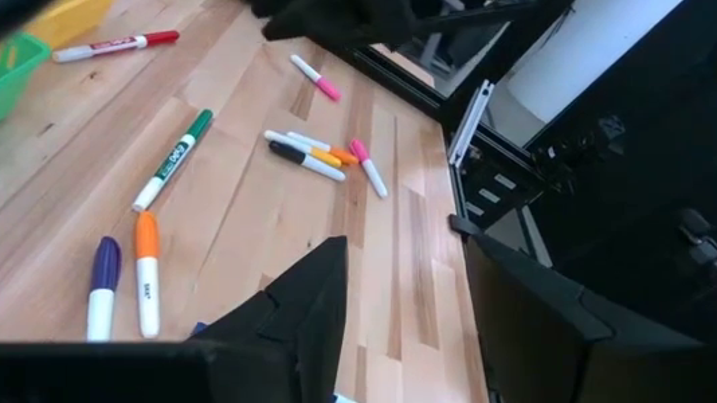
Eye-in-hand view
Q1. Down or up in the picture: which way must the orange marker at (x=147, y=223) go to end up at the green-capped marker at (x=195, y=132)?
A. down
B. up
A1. B.

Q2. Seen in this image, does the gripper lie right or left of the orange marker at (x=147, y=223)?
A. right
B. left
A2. A.

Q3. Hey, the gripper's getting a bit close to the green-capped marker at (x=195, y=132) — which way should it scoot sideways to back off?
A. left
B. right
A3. B.

